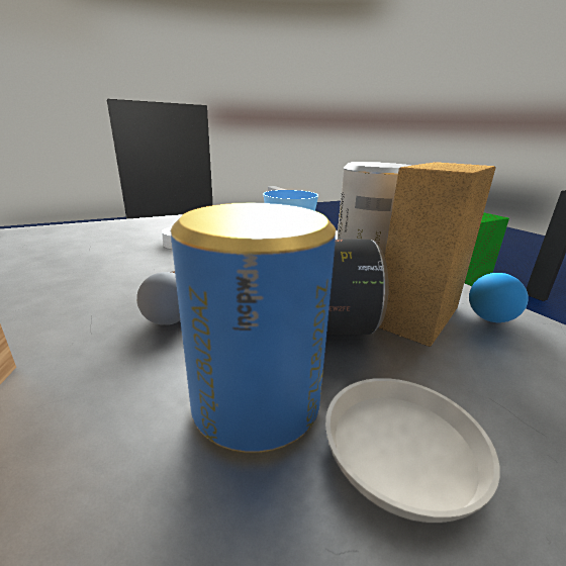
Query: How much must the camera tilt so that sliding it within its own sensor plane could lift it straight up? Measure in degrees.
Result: 24°
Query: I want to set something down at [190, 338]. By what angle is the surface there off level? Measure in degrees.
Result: 89°
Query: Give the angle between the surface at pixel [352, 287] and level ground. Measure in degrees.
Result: 66°
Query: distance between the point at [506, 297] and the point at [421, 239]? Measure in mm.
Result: 98 mm
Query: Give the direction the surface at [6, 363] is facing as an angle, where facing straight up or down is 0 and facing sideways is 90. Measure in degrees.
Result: 90°
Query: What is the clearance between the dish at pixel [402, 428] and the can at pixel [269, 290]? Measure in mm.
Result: 6 mm
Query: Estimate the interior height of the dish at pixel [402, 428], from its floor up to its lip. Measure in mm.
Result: 10 mm
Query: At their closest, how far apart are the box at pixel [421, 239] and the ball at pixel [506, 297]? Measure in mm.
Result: 6 mm
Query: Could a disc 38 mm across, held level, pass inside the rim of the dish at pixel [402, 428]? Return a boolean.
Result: True
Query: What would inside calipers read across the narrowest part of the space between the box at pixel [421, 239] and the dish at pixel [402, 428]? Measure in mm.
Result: 65 mm
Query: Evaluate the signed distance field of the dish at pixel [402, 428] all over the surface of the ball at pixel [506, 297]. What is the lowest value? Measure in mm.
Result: 123 mm
